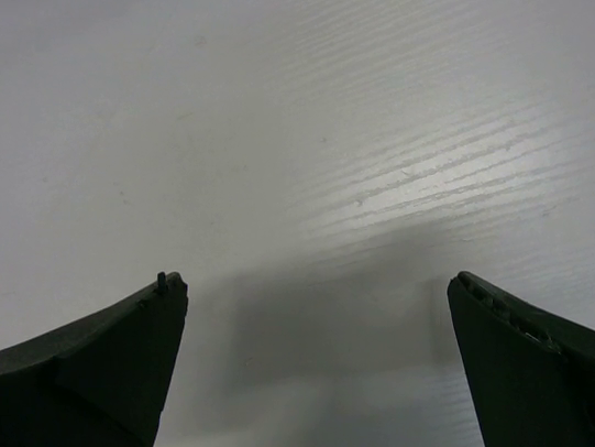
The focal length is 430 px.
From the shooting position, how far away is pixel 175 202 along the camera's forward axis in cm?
19.9

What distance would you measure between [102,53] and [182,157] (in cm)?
6.7

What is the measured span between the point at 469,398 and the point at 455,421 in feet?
0.035

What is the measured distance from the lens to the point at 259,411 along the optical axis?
0.616ft

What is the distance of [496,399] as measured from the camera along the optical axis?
4.23 inches

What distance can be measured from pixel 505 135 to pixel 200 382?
0.542 ft

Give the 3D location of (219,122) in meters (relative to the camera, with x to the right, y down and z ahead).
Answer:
(-0.035, -0.045, 0.195)

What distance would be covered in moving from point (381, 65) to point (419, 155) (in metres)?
0.042

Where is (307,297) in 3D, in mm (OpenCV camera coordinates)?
(4, 31, 184)

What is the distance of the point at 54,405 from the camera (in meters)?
0.077

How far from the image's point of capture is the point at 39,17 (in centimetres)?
21.9

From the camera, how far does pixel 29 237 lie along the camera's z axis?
217 mm

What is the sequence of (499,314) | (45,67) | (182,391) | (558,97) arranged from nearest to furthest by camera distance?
1. (499,314)
2. (558,97)
3. (182,391)
4. (45,67)

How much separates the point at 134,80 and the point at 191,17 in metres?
0.040

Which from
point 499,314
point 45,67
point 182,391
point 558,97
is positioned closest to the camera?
point 499,314

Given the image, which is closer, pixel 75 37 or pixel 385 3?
pixel 385 3

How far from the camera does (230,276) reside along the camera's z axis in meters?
0.192

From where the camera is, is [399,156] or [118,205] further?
[118,205]

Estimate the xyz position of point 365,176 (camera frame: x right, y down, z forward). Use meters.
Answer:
(0.028, -0.020, 0.179)

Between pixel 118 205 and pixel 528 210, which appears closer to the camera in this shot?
pixel 528 210

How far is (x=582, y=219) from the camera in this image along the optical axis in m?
0.160

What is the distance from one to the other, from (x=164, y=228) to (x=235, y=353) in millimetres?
65

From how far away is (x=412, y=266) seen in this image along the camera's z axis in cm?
17.4
